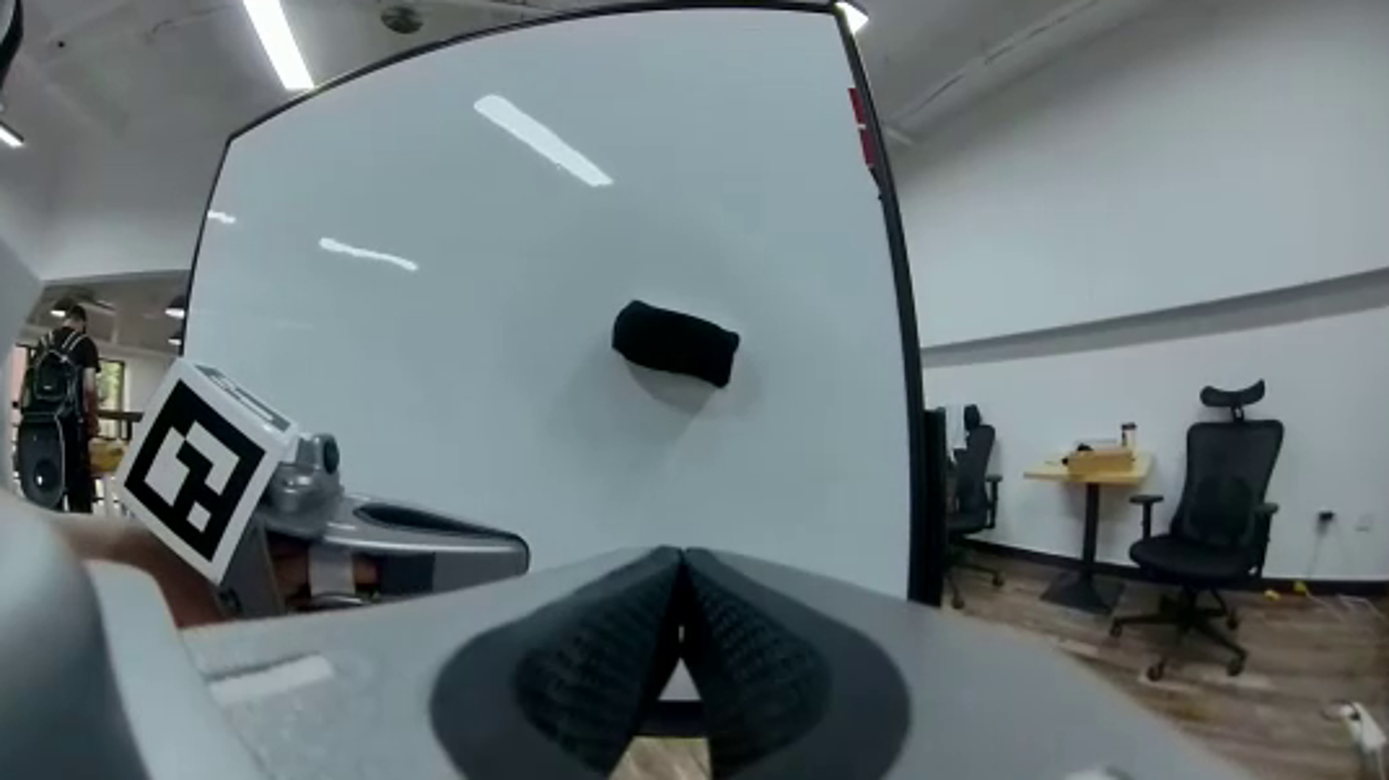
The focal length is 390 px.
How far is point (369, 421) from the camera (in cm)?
39.2
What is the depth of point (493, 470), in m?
0.383
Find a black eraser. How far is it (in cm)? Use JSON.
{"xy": [677, 343], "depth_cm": 35.6}
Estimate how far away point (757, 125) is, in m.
0.423
